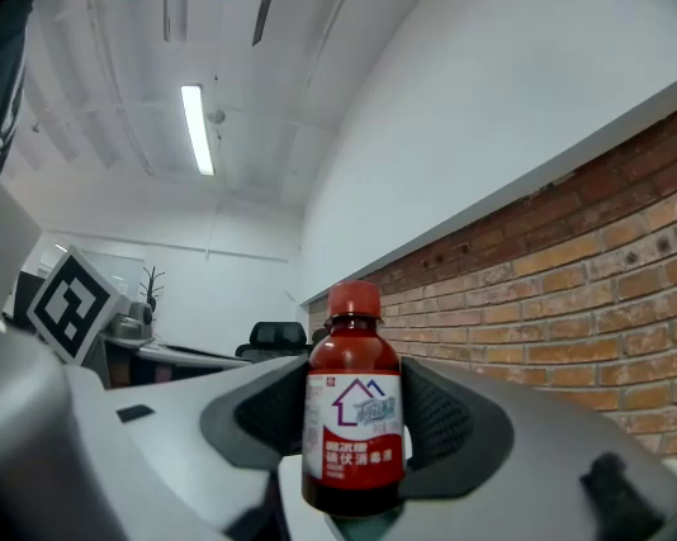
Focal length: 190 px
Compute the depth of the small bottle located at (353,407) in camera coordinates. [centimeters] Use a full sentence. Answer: From the viewpoint of this photo, the small bottle located at (353,407) is 7.1 cm away.
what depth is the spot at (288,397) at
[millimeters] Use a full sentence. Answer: The spot at (288,397) sits 75 mm from the camera.
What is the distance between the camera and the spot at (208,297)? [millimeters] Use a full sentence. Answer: The spot at (208,297) has a depth from the camera of 2621 mm.
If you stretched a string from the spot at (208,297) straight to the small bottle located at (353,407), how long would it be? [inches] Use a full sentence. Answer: The spot at (208,297) and the small bottle located at (353,407) are 127.5 in apart.
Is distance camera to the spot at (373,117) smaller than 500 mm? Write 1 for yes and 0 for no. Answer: 0
